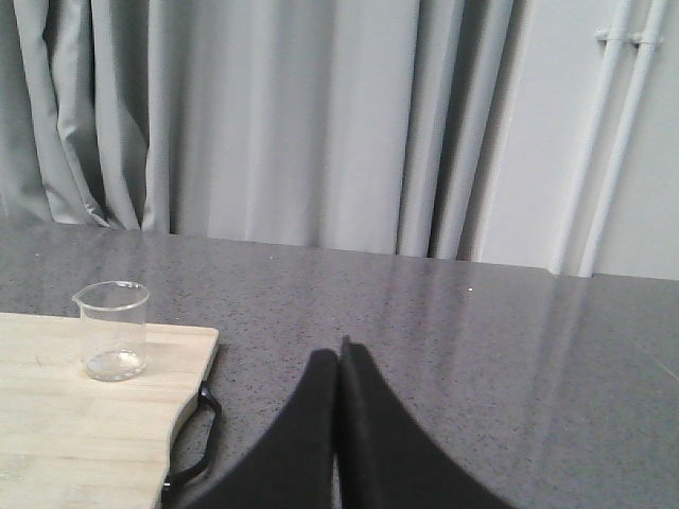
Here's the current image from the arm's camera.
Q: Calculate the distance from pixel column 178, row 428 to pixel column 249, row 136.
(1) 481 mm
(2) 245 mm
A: (1) 481 mm
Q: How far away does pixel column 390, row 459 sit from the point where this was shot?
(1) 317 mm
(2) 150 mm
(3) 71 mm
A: (3) 71 mm
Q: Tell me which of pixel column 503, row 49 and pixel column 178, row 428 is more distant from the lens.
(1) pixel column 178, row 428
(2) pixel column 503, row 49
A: (2) pixel column 503, row 49
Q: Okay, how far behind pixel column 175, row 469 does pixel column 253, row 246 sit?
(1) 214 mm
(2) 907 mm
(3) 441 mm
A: (3) 441 mm
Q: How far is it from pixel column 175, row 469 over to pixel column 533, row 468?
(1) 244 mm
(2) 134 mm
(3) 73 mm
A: (1) 244 mm
